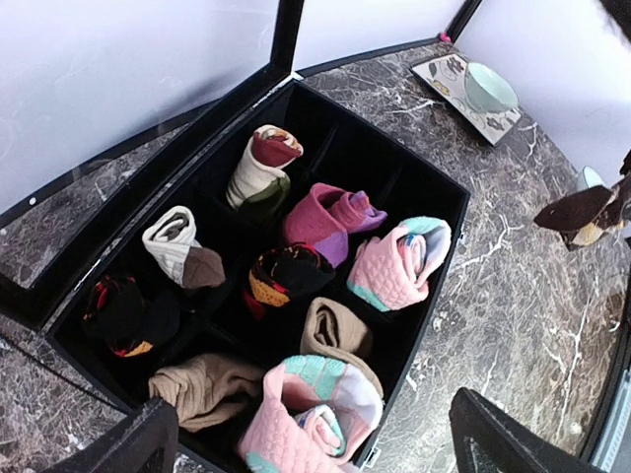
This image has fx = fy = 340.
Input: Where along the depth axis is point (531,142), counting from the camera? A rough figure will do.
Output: ~0.59 meters
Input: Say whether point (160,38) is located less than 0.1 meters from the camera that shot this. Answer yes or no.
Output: no
